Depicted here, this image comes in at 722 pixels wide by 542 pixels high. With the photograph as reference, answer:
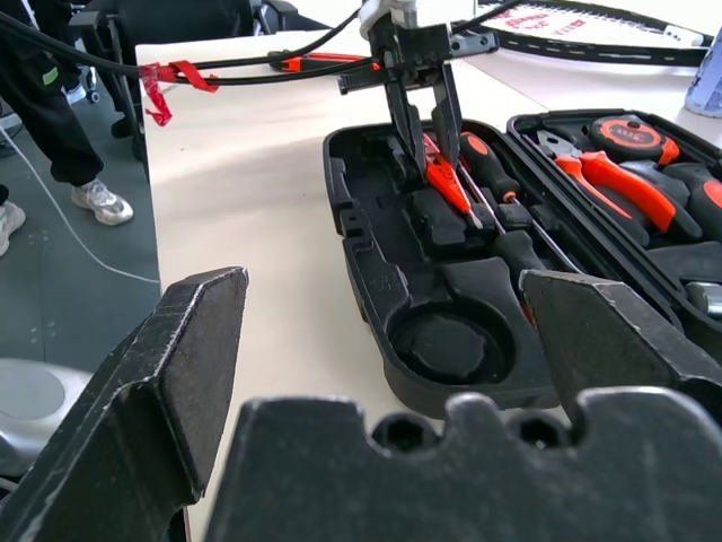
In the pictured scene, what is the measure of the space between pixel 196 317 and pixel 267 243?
200 millimetres

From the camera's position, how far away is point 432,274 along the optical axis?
0.231 metres

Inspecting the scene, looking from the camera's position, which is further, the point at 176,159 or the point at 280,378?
the point at 176,159

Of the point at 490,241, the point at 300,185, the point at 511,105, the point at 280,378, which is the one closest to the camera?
the point at 280,378

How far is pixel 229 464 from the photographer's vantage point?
0.046 metres

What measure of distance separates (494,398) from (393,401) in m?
0.042

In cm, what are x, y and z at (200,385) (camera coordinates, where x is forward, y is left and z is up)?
(7.0, 2.5, -1.8)

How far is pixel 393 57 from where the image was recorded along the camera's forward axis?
0.265 meters

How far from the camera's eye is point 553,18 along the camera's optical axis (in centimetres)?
62.0

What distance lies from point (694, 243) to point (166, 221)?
315 mm

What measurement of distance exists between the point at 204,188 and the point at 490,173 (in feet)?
0.651

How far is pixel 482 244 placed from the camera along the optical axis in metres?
0.250

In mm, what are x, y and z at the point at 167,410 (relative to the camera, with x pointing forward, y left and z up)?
(60, 26, -19)

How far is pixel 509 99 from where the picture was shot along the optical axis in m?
0.441

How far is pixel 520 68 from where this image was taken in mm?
508

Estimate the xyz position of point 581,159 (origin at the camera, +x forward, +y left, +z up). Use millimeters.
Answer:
(303, -154, 75)

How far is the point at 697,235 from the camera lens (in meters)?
0.245

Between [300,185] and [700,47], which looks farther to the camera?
[700,47]

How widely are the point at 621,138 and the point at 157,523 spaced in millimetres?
362

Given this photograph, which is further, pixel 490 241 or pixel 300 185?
pixel 300 185

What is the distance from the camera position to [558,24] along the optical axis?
596 mm

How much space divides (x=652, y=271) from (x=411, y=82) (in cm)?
17.5

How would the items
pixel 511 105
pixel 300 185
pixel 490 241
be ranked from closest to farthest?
pixel 490 241
pixel 300 185
pixel 511 105
